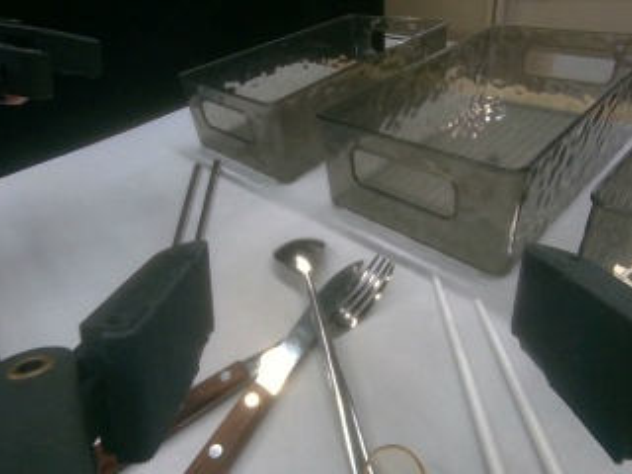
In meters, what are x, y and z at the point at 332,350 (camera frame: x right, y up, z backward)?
(0.009, -0.060, -0.228)

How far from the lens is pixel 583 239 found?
204 millimetres

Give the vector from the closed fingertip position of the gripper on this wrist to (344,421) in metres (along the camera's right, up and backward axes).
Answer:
(0.003, -0.079, -0.087)

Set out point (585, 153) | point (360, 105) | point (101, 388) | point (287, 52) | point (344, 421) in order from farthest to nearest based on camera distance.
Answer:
1. point (287, 52)
2. point (360, 105)
3. point (585, 153)
4. point (344, 421)
5. point (101, 388)

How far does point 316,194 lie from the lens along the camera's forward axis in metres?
0.369

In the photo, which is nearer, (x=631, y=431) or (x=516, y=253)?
(x=631, y=431)

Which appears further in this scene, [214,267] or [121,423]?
[214,267]

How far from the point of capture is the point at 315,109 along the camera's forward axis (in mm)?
372

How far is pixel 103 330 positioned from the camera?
2.49 inches

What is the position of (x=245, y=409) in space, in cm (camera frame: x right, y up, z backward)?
(-3.3, -8.2, -20.4)

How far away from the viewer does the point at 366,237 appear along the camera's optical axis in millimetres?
313

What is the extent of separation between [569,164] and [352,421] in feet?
0.671

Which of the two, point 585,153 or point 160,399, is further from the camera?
point 585,153

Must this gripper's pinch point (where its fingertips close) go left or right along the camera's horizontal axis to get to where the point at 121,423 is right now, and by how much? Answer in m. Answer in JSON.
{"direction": "left", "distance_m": 0.041}

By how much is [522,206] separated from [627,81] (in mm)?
146

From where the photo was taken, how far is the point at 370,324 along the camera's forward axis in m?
0.249

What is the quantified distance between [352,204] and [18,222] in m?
0.306

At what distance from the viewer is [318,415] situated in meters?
0.209

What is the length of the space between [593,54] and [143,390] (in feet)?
1.518

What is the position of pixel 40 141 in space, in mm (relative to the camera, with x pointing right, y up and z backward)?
(-621, 216, -972)

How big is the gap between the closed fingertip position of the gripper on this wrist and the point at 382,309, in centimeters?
15.3

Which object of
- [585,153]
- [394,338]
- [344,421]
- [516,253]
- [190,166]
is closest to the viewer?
[344,421]

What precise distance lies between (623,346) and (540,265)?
2.4 cm

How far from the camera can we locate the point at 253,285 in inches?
11.36

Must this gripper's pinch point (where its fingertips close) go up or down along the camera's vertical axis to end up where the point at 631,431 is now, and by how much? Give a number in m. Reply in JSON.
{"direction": "down", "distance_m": 0.025}

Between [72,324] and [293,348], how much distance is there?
0.155 metres

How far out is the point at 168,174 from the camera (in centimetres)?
43.2
